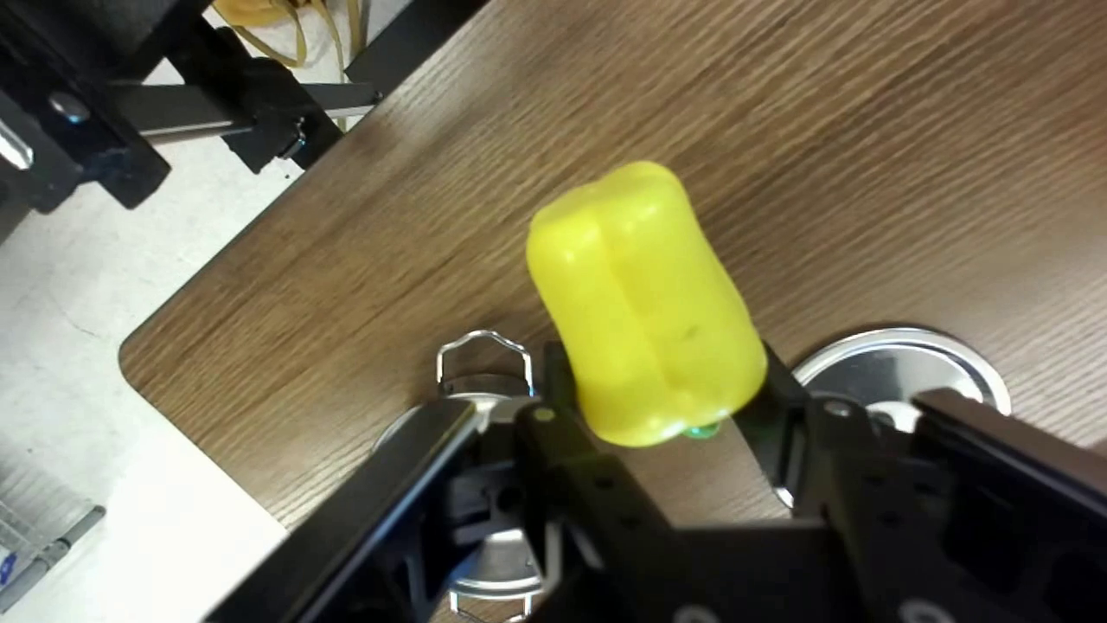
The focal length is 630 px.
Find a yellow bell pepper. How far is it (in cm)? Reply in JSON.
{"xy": [644, 303], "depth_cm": 14.9}
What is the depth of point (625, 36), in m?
0.225
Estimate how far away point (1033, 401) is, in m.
0.257
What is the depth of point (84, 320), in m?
1.129
